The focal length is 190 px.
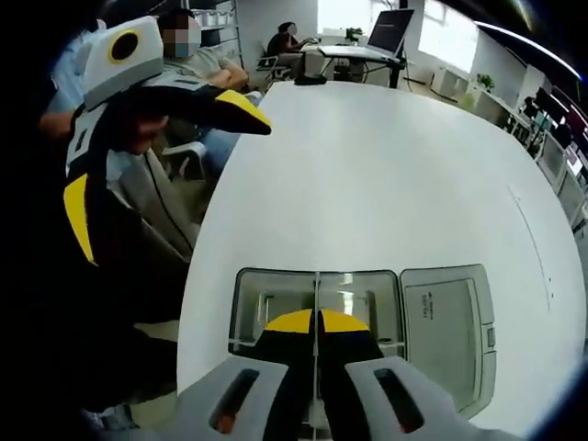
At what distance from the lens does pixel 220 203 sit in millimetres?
228

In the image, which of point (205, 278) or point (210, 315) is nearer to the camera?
point (210, 315)

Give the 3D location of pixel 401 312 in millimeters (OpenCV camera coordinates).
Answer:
(67, 64, 117)

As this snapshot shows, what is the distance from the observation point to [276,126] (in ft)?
1.085

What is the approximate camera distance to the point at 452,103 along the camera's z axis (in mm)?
2775

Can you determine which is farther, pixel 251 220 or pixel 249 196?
pixel 249 196

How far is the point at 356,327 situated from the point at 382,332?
2.71 inches

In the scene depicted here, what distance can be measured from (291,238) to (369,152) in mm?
190

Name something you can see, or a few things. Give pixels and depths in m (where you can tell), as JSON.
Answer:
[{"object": "lid-like clear panel", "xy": [450, 322]}, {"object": "thin clear divider", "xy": [317, 289]}, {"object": "fixture box", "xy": [276, 303], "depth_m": 0.161}]

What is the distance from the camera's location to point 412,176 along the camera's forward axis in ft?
0.832

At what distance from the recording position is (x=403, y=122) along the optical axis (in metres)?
0.355

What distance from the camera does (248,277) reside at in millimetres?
133

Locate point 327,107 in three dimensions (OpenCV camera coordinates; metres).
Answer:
(0.043, -0.265, 0.383)

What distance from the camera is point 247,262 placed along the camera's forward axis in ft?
0.606

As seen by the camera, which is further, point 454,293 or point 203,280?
point 203,280

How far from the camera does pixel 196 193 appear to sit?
1.146 m

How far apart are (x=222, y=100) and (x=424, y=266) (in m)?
0.236

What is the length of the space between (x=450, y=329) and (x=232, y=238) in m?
0.239
